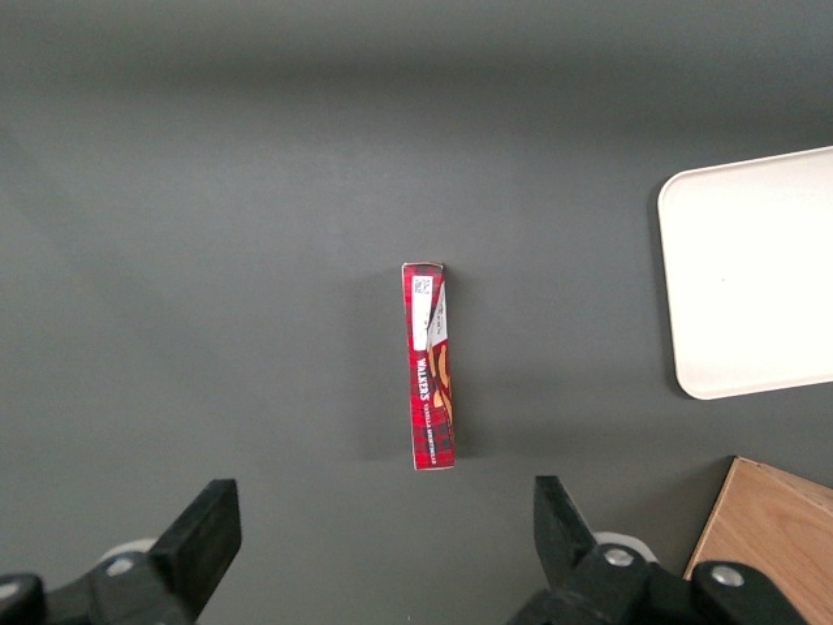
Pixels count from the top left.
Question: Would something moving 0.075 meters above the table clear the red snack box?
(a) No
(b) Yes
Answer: (a)

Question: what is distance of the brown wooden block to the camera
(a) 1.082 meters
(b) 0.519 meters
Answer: (b)

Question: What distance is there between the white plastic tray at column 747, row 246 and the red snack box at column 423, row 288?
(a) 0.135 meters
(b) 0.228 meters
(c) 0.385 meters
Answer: (c)

